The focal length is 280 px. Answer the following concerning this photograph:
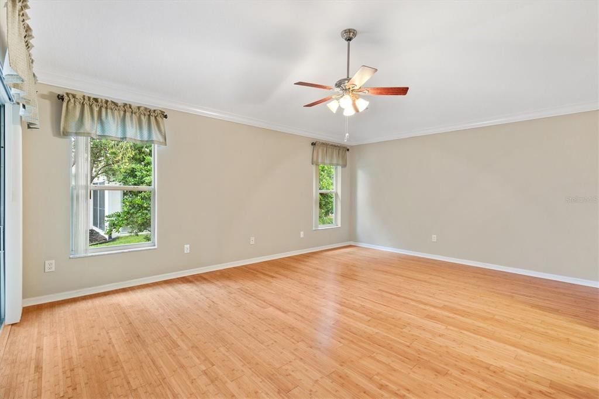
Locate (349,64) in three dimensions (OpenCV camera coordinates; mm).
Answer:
(528, -1430, 2936)

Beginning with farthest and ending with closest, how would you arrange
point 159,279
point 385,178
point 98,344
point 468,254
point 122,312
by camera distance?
point 385,178
point 468,254
point 159,279
point 122,312
point 98,344

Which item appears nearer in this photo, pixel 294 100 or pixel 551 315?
pixel 551 315

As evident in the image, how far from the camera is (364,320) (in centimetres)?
270

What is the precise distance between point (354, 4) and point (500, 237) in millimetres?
4322

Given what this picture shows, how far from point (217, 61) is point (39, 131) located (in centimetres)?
209

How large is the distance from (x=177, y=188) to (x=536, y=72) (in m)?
4.66

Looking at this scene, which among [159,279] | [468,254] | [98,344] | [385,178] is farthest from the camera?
[385,178]

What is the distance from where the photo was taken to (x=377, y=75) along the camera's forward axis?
3223 mm

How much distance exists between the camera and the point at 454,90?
3652 millimetres

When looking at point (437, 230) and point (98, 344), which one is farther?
point (437, 230)

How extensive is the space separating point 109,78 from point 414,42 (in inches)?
130

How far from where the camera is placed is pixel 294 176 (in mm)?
5516

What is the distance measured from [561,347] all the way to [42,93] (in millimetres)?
5514

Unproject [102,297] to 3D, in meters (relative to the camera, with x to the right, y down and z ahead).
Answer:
(-2.29, 1.14, 3.22)

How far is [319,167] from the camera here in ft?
19.9

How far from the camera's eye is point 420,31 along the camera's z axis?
2.43 metres

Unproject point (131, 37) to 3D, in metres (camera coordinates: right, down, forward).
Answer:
(-1.51, -1.46, 2.50)

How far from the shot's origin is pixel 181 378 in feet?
6.03

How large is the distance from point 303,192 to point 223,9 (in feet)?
12.6

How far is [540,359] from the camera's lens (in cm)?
208

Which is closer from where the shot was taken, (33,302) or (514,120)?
(33,302)

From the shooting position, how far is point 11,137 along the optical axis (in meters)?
2.53
